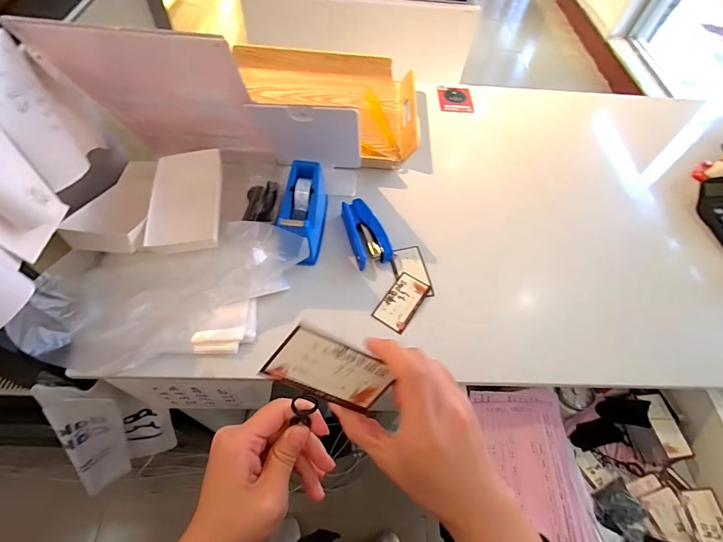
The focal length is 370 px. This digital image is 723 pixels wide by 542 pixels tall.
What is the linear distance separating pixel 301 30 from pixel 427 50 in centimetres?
68.5

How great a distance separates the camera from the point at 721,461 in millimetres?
492

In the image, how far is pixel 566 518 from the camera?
456mm

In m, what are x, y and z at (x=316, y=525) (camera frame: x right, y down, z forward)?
(-0.130, 0.727, 1.045)

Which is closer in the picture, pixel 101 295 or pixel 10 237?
pixel 10 237

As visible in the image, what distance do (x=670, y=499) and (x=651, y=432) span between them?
8.4 cm

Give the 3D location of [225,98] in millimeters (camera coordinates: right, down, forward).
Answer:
(-175, -221, 469)

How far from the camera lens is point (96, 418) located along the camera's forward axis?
1.876 feet

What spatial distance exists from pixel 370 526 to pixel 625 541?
2.475 ft

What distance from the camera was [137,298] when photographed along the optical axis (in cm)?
48.3

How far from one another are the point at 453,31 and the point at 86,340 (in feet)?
6.838

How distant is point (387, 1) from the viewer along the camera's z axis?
6.123ft

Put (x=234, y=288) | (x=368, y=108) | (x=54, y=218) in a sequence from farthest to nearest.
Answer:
(x=368, y=108) > (x=234, y=288) > (x=54, y=218)

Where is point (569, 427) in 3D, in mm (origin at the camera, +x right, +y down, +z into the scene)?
(319, 239, 562)

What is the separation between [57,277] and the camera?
0.434 m

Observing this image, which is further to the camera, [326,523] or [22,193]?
[326,523]

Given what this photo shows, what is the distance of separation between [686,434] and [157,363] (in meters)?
0.743

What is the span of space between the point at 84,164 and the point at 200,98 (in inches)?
6.68

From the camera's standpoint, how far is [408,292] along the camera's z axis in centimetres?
52.9

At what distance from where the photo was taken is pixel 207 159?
1.712 feet

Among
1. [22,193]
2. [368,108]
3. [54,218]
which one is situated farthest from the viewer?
[368,108]

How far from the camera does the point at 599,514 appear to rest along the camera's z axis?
49.4 centimetres

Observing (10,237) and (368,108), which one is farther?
(368,108)
